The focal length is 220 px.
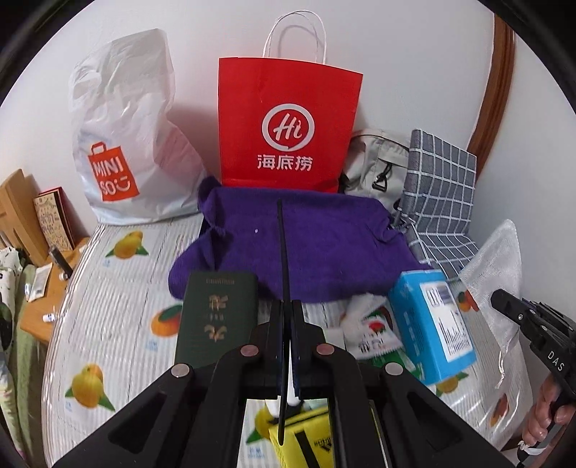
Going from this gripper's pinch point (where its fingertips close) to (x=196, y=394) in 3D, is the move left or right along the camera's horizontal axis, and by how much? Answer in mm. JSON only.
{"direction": "left", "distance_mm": 30}

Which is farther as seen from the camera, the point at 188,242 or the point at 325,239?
the point at 325,239

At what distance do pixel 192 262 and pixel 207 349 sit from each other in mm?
127

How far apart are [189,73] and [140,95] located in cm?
19.4

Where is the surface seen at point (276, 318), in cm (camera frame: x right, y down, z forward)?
(-0.4, 3.2, 10.1)

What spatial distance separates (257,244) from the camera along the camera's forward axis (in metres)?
0.346

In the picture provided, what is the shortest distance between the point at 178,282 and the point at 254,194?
216 millimetres

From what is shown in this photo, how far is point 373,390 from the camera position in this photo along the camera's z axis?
0.205 feet

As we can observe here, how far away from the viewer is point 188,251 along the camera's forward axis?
27.3 centimetres

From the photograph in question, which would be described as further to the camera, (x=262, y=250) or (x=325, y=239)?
(x=325, y=239)

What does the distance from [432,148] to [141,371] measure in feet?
1.909

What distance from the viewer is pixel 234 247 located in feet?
1.105

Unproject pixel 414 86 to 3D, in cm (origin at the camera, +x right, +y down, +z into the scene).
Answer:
(31.5, -39.5, 35.2)

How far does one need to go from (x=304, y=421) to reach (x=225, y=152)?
0.400 meters

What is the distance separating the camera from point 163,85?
0.648 ft

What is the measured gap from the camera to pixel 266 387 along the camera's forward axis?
65 millimetres

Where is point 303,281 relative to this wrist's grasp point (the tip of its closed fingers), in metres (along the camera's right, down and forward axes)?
(0.024, 0.004, 0.141)

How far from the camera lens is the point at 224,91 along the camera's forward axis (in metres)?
0.264

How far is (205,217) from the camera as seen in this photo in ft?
1.075

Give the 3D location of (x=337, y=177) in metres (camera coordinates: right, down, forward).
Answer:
(0.102, -0.139, 0.401)

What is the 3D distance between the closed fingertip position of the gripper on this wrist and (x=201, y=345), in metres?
0.101

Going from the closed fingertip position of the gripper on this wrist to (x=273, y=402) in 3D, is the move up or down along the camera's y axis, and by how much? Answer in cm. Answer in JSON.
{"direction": "down", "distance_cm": 11.4}

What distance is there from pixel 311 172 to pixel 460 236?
0.419 m

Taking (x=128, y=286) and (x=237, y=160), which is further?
(x=237, y=160)

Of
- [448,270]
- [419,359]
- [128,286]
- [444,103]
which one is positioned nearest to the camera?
[419,359]

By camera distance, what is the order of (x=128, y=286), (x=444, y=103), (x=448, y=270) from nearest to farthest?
(x=128, y=286)
(x=448, y=270)
(x=444, y=103)

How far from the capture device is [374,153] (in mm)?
383
